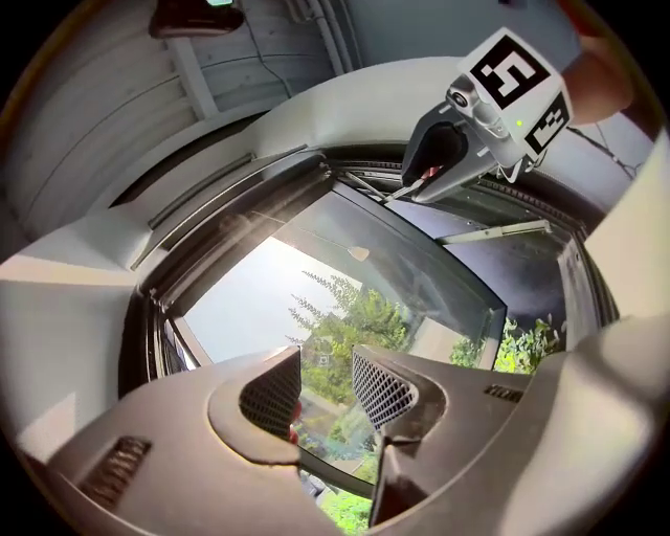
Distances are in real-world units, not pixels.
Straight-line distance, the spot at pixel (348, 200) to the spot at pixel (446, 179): 45.7 cm.
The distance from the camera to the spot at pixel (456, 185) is 12.5 cm.
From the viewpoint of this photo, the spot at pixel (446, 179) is 12.9 cm away.
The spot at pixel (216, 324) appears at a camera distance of 32.4 cm.
